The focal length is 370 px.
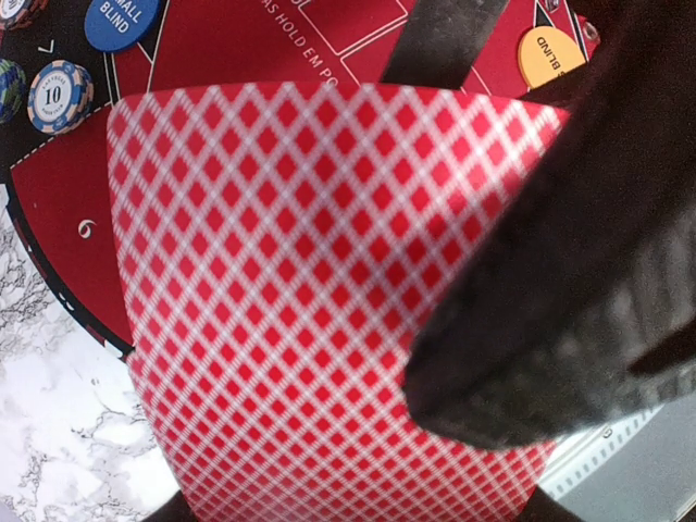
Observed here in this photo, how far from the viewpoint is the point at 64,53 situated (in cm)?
14.2

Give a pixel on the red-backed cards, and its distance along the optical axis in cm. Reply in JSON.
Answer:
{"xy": [305, 325], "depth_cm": 4.1}

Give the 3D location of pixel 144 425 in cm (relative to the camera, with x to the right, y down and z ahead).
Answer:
(-14.5, 10.8, 20.8)

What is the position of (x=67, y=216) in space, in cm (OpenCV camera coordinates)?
(-16.7, -3.0, 16.8)

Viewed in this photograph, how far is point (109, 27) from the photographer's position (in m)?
0.14

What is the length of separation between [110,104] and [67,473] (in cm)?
29.9

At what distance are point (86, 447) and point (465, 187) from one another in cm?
31.9

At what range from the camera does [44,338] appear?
186mm

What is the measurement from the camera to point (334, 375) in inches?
1.72

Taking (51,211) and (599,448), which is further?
(599,448)

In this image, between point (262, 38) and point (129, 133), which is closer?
point (129, 133)

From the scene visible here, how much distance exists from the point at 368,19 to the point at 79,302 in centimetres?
23.1

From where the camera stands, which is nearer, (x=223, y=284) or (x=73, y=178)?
(x=223, y=284)

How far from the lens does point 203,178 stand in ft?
0.12

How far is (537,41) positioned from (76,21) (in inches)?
10.55

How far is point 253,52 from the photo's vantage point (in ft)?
0.52

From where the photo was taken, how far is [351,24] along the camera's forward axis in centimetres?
15.8

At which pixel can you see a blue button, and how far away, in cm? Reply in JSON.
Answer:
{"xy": [120, 17], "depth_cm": 13.9}

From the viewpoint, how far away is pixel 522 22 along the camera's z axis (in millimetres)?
163
